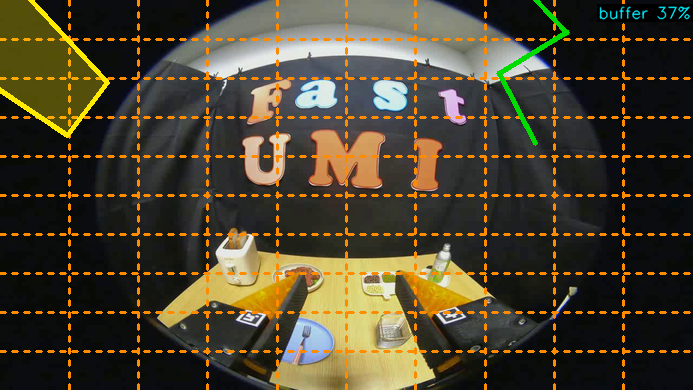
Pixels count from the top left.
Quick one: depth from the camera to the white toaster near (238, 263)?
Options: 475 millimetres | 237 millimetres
475 millimetres

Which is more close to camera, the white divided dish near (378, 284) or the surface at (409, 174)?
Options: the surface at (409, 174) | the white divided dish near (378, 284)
the white divided dish near (378, 284)

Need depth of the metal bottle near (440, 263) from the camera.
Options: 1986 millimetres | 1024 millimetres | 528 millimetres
528 millimetres

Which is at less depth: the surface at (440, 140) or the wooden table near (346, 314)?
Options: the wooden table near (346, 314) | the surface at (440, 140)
the wooden table near (346, 314)

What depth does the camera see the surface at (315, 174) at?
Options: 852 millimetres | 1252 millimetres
852 millimetres

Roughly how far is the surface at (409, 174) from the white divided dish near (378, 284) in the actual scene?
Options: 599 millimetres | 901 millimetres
599 millimetres

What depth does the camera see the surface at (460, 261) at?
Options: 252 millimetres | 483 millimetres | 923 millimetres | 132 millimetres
923 millimetres

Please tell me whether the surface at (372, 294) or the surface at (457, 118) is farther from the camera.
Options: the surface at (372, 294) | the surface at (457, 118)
the surface at (457, 118)

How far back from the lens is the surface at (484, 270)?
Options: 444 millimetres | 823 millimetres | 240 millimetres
823 millimetres

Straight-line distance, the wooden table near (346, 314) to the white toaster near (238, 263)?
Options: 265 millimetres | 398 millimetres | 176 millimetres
398 millimetres

